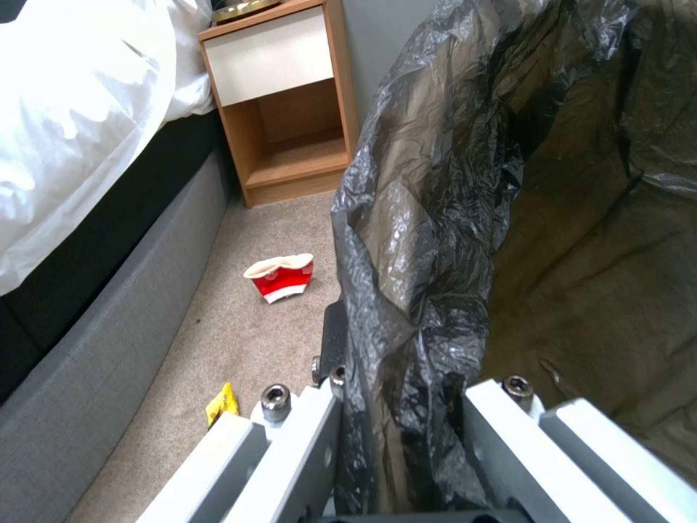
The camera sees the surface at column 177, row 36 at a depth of 896 millimetres.
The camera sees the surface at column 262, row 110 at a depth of 1264 millimetres.
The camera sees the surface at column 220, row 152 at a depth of 1058 millimetres.
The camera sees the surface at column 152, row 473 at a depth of 583 millimetres.
